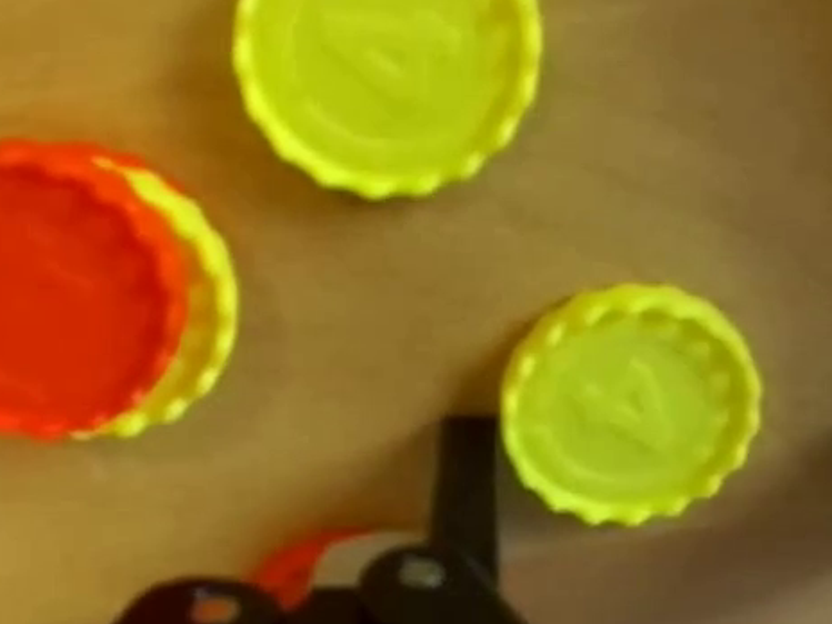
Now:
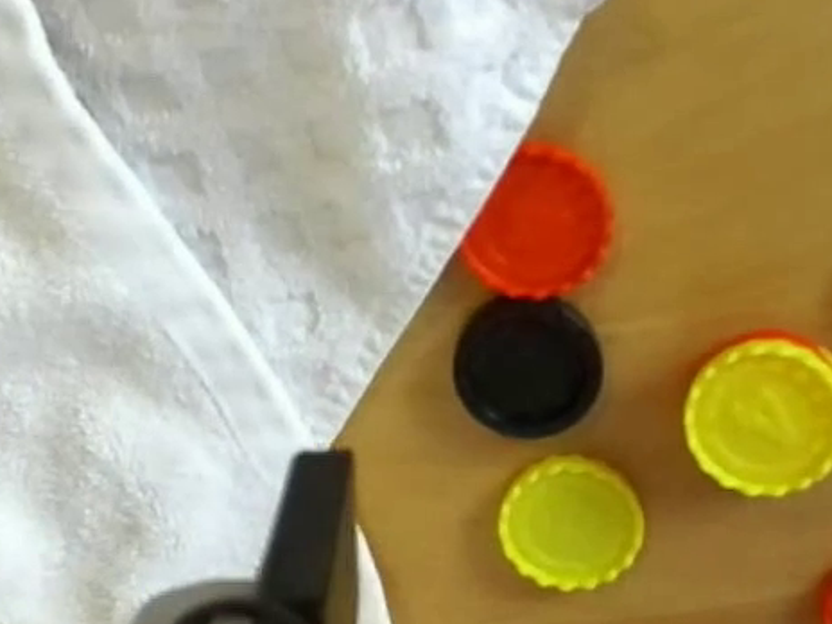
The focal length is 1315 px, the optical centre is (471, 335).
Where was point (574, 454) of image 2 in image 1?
out of view
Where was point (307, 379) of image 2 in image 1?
out of view
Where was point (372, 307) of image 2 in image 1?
out of view
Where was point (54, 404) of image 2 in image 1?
out of view
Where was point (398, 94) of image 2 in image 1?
out of view
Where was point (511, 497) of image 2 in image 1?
out of view
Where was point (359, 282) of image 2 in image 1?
out of view
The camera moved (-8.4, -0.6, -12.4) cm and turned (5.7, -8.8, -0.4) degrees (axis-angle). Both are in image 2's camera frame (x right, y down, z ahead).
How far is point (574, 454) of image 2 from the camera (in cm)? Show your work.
In image 1: out of view, so can't triangulate
Depth ~ 28.7 cm
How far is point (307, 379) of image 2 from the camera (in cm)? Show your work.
In image 1: out of view, so can't triangulate
Depth ~ 28.0 cm
